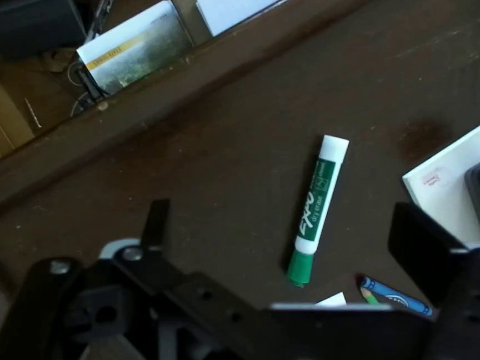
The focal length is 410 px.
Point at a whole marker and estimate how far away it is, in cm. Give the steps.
Location: (319, 202)
Endpoints: (295, 285), (336, 137)
Span in the image = sqrt((336 - 295)**2 + (285 - 137)**2) = 154 px
Physical span ~ 11.9 cm
Distance = focal length * physical span / span in the image = 410 * 11.9 / 154 = 31.7 cm
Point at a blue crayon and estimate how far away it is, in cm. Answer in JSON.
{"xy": [396, 294], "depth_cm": 35.0}
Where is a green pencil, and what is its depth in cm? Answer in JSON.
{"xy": [368, 294], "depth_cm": 35.0}
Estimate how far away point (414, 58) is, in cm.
32.1
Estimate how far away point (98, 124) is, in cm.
26.6
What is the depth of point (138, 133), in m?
0.297
